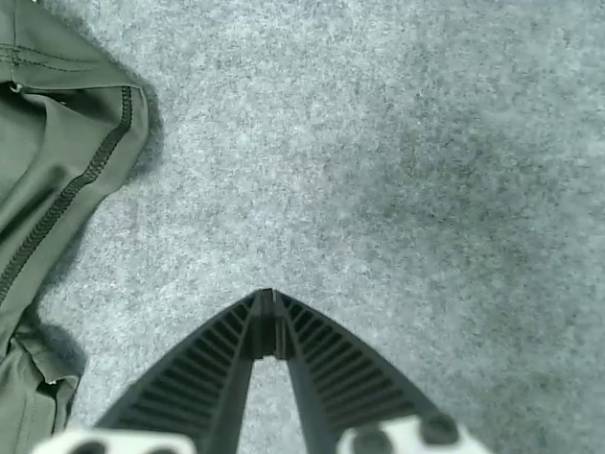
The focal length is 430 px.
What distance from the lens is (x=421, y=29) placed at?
0.724 ft

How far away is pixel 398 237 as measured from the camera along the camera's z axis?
0.222 m

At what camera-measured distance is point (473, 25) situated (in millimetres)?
219

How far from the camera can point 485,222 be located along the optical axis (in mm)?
219

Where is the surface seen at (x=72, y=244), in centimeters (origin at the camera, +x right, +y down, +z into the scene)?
(-12.4, 0.9, 23.4)

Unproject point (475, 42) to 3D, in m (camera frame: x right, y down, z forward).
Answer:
(0.086, -0.092, 0.218)

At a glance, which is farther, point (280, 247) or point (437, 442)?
point (280, 247)

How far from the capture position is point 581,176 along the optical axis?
21.5 cm

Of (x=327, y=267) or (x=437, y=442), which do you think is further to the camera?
(x=327, y=267)

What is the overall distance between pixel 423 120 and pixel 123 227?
167mm

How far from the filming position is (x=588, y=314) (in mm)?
214

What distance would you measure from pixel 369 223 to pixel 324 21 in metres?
0.107

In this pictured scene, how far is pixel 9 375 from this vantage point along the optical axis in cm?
21.9

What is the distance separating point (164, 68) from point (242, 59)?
41 millimetres

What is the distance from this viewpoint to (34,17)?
214 mm

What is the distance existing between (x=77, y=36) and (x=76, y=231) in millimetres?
101

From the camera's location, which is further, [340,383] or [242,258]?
[242,258]

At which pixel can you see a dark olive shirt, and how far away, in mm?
(42, 151), 196 mm
